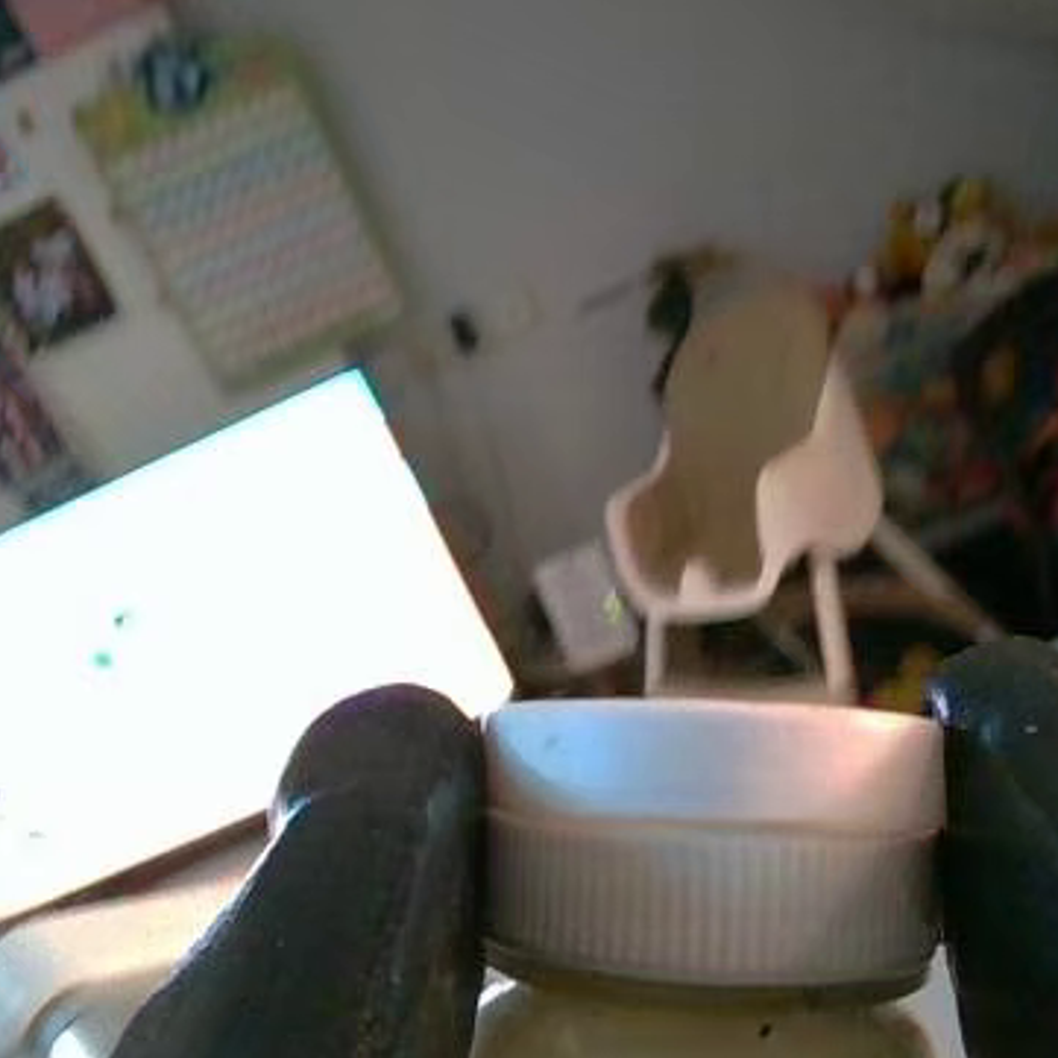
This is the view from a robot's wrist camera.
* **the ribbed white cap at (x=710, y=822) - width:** 0.021 metres
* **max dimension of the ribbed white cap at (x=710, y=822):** 0.033 metres
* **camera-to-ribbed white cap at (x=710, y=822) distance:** 0.085 metres
